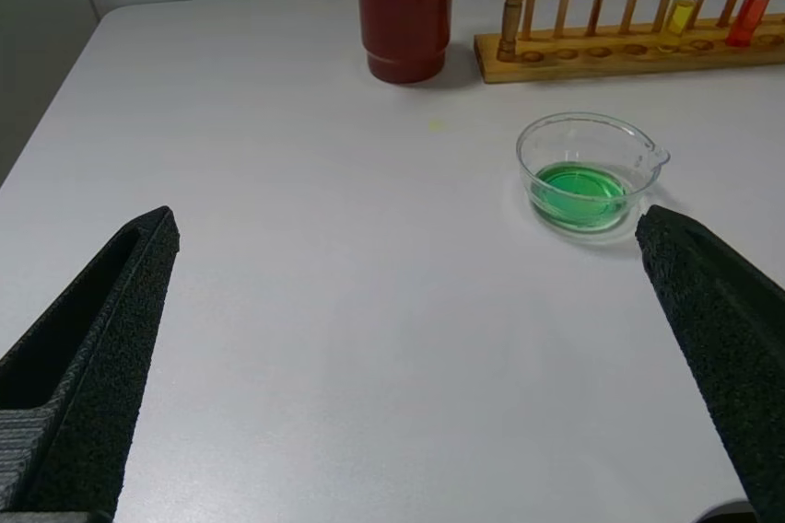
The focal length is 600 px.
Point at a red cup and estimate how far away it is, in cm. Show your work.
Position in the image: (404, 5)
Endpoints: (360, 14), (449, 14)
Size in the image = 449 - 360 = 89 px
Real size ≈ 7.2 cm
Distance = focal length * real size / size in the image = 600 * 7.2 / 89 = 48.5 cm
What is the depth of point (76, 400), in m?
0.078
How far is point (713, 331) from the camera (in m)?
0.097
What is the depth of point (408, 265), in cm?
37.2
